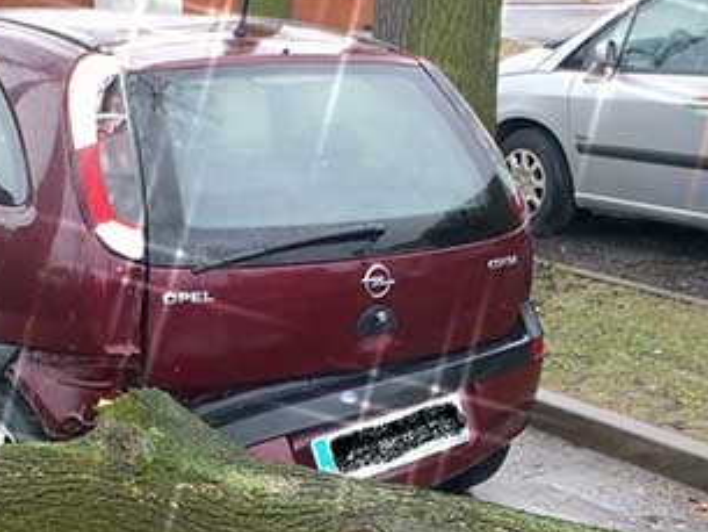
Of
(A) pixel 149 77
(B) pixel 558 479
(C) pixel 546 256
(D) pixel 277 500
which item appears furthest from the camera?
(C) pixel 546 256

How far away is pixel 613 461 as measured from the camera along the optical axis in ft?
16.8

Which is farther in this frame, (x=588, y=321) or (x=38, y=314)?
(x=588, y=321)

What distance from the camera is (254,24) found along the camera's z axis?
4314 millimetres

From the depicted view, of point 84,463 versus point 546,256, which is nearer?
point 84,463

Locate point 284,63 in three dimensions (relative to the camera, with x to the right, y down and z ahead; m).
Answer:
(-0.20, -0.57, 3.87)

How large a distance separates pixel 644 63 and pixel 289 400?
4966 mm

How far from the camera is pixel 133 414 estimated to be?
3.20m

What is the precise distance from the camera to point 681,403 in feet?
17.9

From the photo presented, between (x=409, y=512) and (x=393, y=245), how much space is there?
0.99m

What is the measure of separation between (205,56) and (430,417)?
3.91 ft

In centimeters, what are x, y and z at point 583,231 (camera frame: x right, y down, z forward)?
(149, -22, 879)

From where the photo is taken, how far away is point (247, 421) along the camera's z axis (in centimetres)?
356

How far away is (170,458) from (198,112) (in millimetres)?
998

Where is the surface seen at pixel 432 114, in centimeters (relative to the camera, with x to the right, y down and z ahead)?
(24, -46, 417)

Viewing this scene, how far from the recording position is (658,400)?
18.0 feet

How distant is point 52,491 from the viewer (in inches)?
125

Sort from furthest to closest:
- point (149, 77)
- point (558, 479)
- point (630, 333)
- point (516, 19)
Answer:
point (516, 19), point (630, 333), point (558, 479), point (149, 77)

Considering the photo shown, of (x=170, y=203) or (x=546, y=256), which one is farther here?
(x=546, y=256)

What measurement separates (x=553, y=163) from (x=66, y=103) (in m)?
5.13

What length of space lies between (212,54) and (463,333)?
108 centimetres

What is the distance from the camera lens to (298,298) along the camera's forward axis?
3.57 m

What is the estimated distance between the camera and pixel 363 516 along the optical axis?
2967 millimetres
